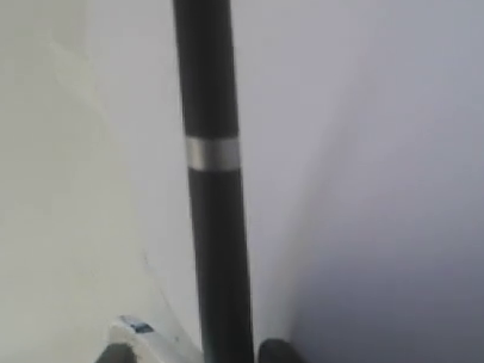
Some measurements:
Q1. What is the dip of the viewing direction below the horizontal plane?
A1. about 33°

